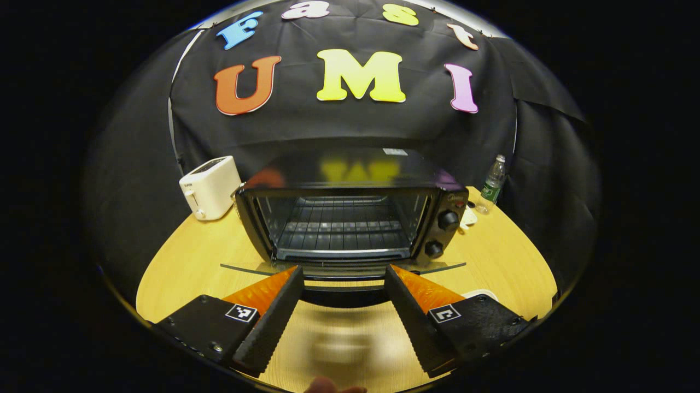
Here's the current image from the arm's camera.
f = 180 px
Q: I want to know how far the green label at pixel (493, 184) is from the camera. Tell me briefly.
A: 359 millimeters, roughly.
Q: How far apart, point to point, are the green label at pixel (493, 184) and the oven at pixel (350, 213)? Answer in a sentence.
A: It's about 405 millimeters.
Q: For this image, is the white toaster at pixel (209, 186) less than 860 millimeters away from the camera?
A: Yes.
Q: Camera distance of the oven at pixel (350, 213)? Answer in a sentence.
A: It's roughly 365 millimeters from the lens.
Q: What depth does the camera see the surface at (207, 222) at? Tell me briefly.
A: 380 millimeters, roughly.
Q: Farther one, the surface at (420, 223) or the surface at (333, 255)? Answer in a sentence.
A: The surface at (333, 255) is more distant.
